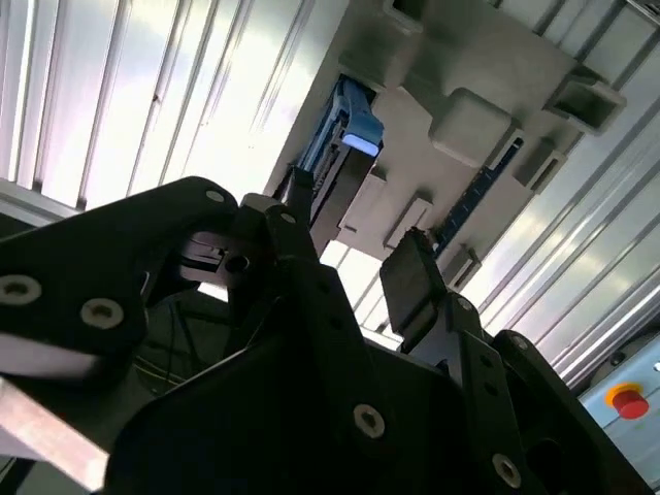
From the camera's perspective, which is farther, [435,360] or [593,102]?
[593,102]

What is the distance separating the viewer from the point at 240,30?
0.996 feet

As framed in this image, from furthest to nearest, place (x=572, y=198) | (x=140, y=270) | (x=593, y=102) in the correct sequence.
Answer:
1. (x=572, y=198)
2. (x=593, y=102)
3. (x=140, y=270)

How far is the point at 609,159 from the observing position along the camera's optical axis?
1.134 feet

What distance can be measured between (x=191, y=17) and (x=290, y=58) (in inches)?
3.06

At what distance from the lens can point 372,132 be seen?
18.0 cm

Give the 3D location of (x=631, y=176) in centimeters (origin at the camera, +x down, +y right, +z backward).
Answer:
(-6.0, 26.5, -35.2)

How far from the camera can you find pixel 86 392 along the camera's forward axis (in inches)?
2.40

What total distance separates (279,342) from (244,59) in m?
0.29

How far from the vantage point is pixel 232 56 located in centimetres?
31.3

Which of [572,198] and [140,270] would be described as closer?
[140,270]

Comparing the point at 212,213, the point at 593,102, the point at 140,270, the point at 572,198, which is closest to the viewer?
the point at 140,270

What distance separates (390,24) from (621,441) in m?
0.52

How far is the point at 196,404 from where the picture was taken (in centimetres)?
6.2

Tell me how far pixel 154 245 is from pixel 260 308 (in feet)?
0.09

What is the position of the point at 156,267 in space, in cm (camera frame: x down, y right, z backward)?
(0.5, -3.6, -8.6)

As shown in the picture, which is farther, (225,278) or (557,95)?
(557,95)

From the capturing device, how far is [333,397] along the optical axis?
0.06m

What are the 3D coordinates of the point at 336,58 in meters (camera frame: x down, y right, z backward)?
(-0.141, 0.006, -0.306)

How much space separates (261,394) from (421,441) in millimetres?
30

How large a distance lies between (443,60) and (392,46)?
0.04 meters

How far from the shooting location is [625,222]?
374 millimetres

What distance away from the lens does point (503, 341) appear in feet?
0.38
